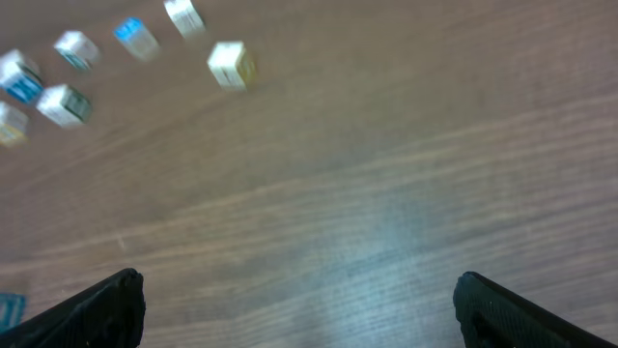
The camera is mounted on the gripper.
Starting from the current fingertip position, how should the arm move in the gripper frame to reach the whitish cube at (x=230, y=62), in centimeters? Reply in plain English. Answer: Your fingertips get to the whitish cube at (x=230, y=62) if you move the hand 7.1 centimetres left, 4.4 centimetres up and 23.0 centimetres forward.
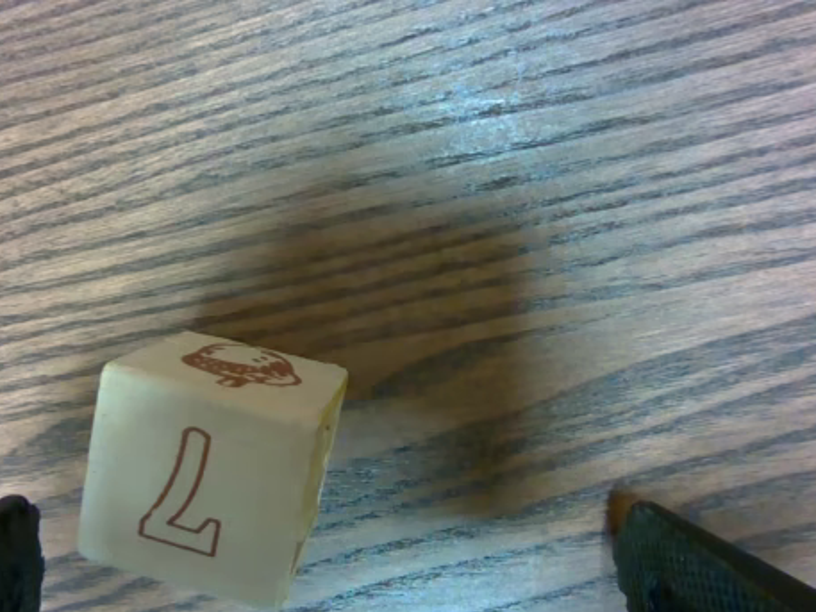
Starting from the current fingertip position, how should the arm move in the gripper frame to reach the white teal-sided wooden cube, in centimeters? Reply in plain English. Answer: Your fingertips get to the white teal-sided wooden cube if you move the hand 1.6 centimetres left, 2.9 centimetres up and 0.8 centimetres back.
